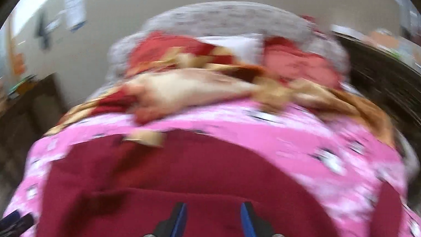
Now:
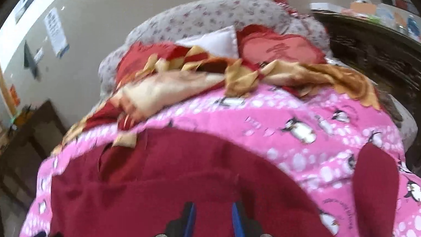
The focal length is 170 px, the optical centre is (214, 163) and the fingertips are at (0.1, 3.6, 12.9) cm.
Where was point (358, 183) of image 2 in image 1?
[374, 218]
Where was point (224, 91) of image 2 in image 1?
[254, 103]
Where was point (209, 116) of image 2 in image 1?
[241, 127]
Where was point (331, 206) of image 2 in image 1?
out of view
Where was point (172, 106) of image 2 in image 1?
[198, 107]
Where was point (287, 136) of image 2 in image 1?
[317, 163]
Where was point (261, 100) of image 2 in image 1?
[292, 120]
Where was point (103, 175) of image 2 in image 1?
[113, 172]
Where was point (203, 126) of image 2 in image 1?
[236, 138]
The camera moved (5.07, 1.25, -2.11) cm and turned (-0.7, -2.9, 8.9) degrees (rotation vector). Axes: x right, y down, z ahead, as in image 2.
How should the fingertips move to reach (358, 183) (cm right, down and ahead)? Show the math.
In image 1: (374, 218)
Lens distortion: too large to triangulate
Depth: about 15.7 cm
Right of the camera: about 18.3 cm
Down from the camera: about 2.6 cm
Offset = (right, down, depth) - fingertips = (18.3, 2.6, 15.7) - (0.1, 3.6, 12.9) = (18.2, -1.0, 2.8) cm
Between the fingers? no
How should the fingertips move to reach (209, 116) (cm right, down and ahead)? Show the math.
In image 1: (241, 127)
Lens distortion: small
Corrected for the turn = (241, 127) rotated by (0.7, 2.9, -8.9) degrees = (244, 120)
Shift in x = 244 - 209 = 35 px
Pixels from centre = 244 - 214 = 30 px
Depth = (focal length * move right - pixels from centre * move ahead) / shift = (170 * 5.07 - 30 * (-2.11)) / 35 = (861.9 - (-63.3)) / 35 = 925.2 / 35 = 26.4 cm
Right of the camera: about -0.9 cm
Down from the camera: about -7.4 cm
Offset = (right, down, depth) - fingertips = (-0.9, -7.4, 26.4) - (0.1, 3.6, 12.9) = (-1.0, -11.0, 13.5) cm
Between the fingers? no
